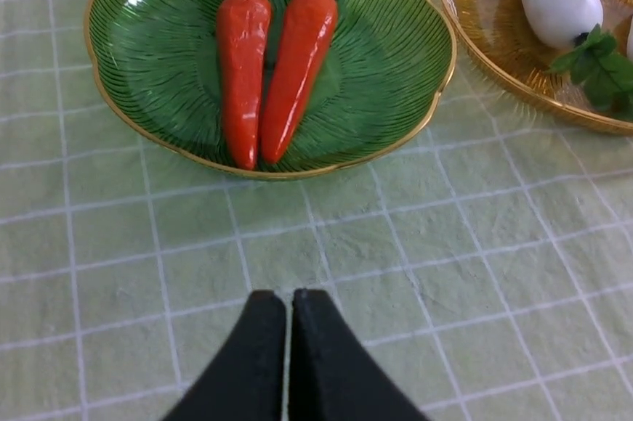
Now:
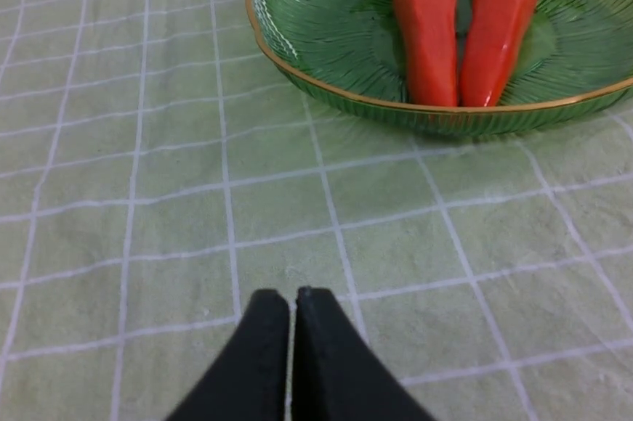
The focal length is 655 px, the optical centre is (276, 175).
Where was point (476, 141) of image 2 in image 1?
[269, 179]
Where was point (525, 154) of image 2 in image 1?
[302, 192]
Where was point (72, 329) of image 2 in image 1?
out of view
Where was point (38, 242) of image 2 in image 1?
out of view
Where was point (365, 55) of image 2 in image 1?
[190, 78]
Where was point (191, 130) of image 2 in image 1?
[35, 147]
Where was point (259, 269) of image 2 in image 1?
[95, 290]
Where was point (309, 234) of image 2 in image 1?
[135, 259]
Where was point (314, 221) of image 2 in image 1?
[140, 247]
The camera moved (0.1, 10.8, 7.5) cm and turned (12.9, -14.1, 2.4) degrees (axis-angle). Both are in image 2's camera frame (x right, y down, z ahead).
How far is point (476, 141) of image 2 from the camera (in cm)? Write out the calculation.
Same point in image 1: (269, 179)
Lens distortion: small
With the camera's turn undone = (269, 179) rotated by (-12.9, 14.1, -2.4) degrees = (439, 329)
Parallax in y = 329 − 141 = 188 px
Pixels from centre = 329 − 175 = 154 px
Depth = (focal length × move down − pixels from centre × move ahead) / parallax = (655 × 10.8 − 154 × 7.5) / 188 = (7074 − 1155) / 188 = 5919 / 188 = 31.5 cm
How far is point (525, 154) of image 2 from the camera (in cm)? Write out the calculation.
Same point in image 1: (302, 192)
Lens distortion: small
With the camera's turn undone = (302, 192) rotated by (-12.9, 14.1, -2.4) degrees = (477, 343)
Parallax in y = 343 − 154 = 189 px
Pixels from centre = 343 − 175 = 168 px
Depth = (focal length × move down − pixels from centre × move ahead) / parallax = (655 × 10.8 − 168 × 7.5) / 189 = (7074 − 1260) / 189 = 5814 / 189 = 30.8 cm
